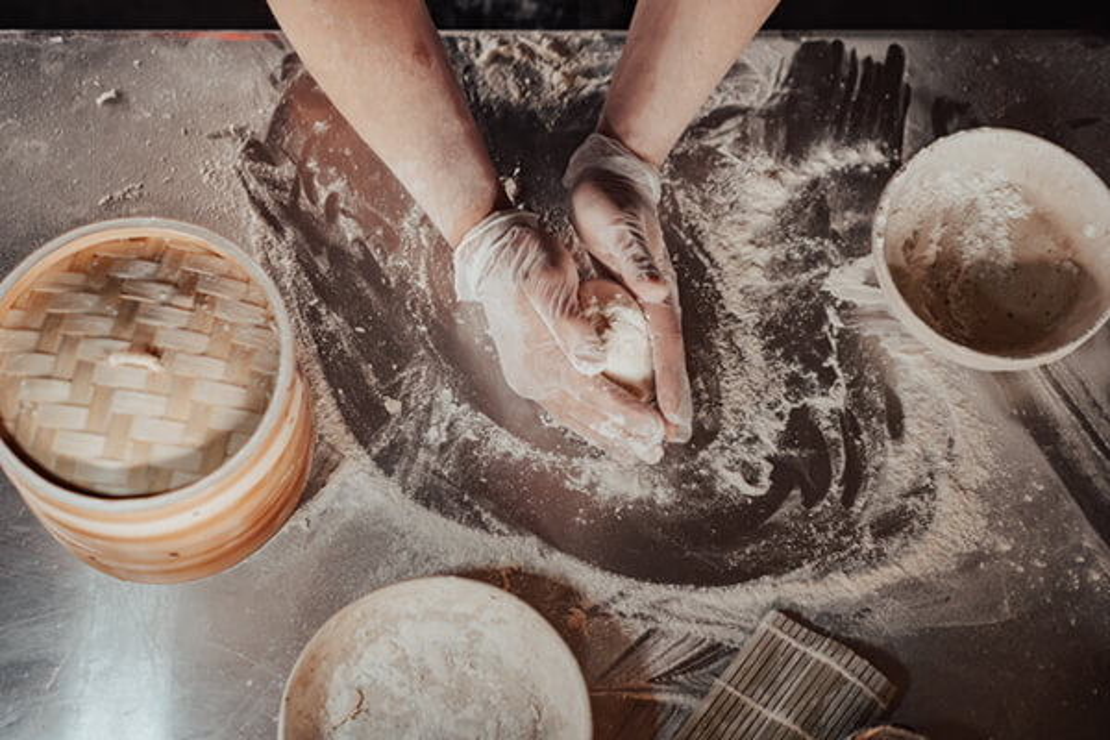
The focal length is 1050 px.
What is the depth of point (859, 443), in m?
0.68
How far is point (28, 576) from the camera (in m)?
0.63
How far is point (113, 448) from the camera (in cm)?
50.7
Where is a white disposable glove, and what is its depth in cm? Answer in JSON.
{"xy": [633, 259], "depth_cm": 63.9}
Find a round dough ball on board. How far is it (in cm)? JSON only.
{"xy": [620, 335], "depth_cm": 64.6}
